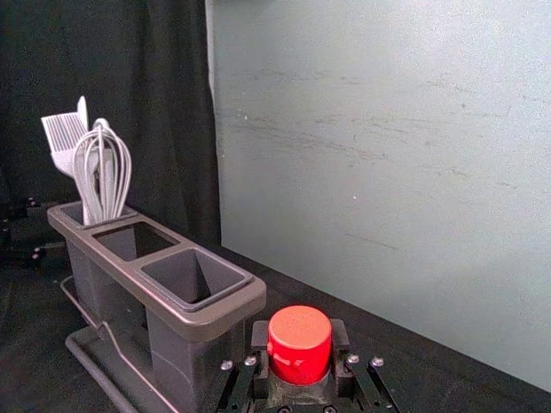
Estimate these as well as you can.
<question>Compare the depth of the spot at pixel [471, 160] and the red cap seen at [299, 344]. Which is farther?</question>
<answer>The spot at pixel [471, 160].</answer>
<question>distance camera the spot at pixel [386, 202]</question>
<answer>0.721 meters.</answer>
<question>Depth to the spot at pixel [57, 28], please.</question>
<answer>0.716 meters.</answer>
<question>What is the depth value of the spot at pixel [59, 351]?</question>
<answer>0.370 meters.</answer>
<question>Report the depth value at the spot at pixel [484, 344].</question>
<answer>0.673 meters.</answer>
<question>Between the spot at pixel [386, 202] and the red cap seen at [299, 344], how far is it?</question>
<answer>0.636 meters.</answer>
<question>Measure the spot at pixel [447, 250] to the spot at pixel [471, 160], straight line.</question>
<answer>0.176 meters.</answer>
